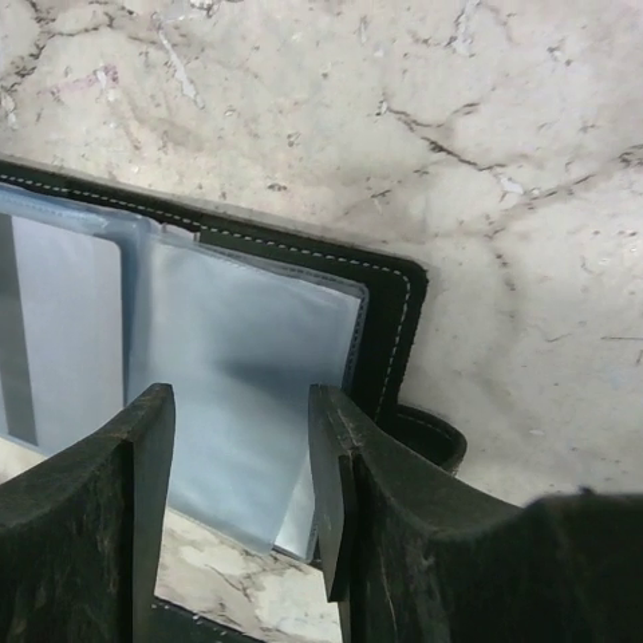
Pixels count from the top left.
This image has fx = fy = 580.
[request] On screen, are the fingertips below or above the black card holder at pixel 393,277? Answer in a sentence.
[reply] The fingertips appear below the black card holder at pixel 393,277 in the picture.
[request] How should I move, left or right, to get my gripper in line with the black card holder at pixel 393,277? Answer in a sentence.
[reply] Aligning the TCP with the black card holder at pixel 393,277 requires a shift to the right.
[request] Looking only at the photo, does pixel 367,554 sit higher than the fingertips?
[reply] No.
